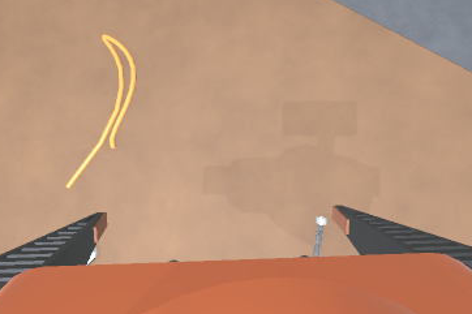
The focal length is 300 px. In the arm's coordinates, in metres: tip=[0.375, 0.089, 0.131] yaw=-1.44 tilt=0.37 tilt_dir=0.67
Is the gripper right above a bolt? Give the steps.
Bolt: at (320, 235)
Going straight down, the gripper lands at: (241, 192)
Offset right in the image ~ 0.069 m
Offset up in the image ~ -0.037 m
Image right, in the arm's axes = (cos(yaw), sin(yaw)) = (cos(-1.44), sin(-1.44)) = (0.130, -0.991)
Image up, in the arm's axes = (-sin(yaw), cos(yaw)) = (0.991, 0.130)
Move = offset right * image right + offset up * image up = 0.069 * (0.130, -0.991) + (-0.037) * (0.991, 0.130) = (-0.028, -0.073) m
Goal = tip + move = (0.375, 0.089) + (-0.028, -0.073) = (0.347, 0.016) m
Distance to move = sqrt((-0.028)**2 + (-0.073)**2) = 0.078 m
Lined up (within 0.02 m)? 0.078 >= 0.02, so no
